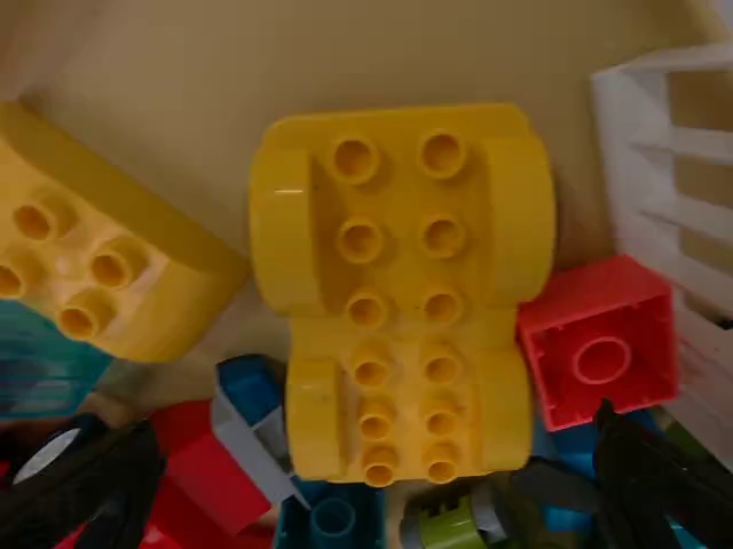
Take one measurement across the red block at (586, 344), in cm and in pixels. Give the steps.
Actual size ≈ 3.3 cm
Edge pixels: (527, 361), (674, 320)
Size in pixels = √((674 - 527)² + (361 - 320)²) = 153 px
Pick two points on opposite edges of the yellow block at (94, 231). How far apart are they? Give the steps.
Actual size ≈ 3.5 cm
Edge pixels: (40, 311), (131, 178)
Size in pixels = √((131 - 40)² + (311 - 178)²) = 161 px
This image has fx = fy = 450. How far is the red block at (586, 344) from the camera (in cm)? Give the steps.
Depth = focal length · actual size / size in pixels = 450 · 3.3 / 153 = 9.7 cm
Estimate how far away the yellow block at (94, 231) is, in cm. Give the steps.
Depth = focal length · actual size / size in pixels = 450 · 3.5 / 161 = 9.8 cm
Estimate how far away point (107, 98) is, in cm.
9.8
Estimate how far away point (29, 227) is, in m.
0.090
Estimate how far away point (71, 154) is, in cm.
9.7
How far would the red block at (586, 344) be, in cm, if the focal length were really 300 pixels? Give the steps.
Depth = focal length · actual size / size in pixels = 300 · 3.3 / 153 = 6.5 cm
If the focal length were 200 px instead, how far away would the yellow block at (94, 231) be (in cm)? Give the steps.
Depth = focal length · actual size / size in pixels = 200 · 3.5 / 161 = 4.3 cm
